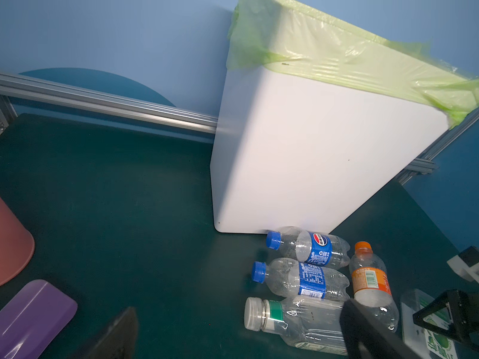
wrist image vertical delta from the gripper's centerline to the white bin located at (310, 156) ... Up 1.1 cm.
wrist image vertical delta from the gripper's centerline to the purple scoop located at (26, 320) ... Down 13.0 cm.
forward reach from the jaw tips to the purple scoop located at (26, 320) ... 8.4 cm.
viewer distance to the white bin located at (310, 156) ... 26.7 cm.
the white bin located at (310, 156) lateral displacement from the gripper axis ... Right 10.3 cm.
